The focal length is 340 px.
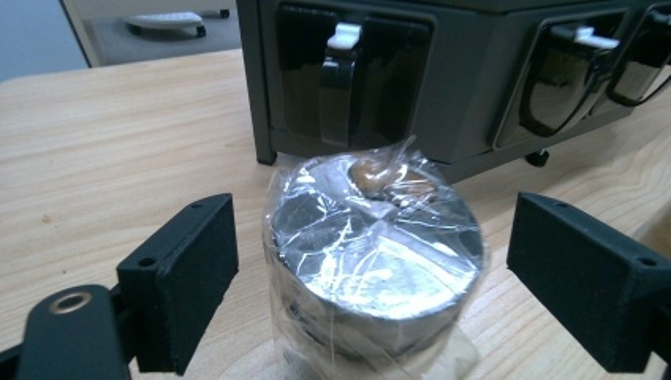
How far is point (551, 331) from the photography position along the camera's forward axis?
202 millimetres

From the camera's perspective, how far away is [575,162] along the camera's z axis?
33.6cm

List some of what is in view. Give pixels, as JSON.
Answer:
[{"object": "wrapped jar", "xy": [372, 254]}]

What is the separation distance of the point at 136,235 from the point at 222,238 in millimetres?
171

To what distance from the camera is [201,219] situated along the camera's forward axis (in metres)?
0.079

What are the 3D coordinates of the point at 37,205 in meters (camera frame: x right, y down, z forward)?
(-0.205, 0.011, 0.234)

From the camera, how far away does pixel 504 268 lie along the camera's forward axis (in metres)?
0.232

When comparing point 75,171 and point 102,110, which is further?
point 102,110

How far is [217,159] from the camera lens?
0.289 m

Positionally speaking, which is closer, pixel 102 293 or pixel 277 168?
pixel 102 293

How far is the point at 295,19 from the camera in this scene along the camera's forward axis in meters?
0.185

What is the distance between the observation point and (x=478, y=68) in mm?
202

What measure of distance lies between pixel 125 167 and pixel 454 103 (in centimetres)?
25.0

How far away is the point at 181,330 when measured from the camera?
67mm

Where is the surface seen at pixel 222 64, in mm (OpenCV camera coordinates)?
(-138, -155, 423)

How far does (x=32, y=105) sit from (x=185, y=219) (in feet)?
1.172

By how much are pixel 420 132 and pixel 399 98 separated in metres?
0.033

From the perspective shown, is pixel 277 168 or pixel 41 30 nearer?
pixel 277 168
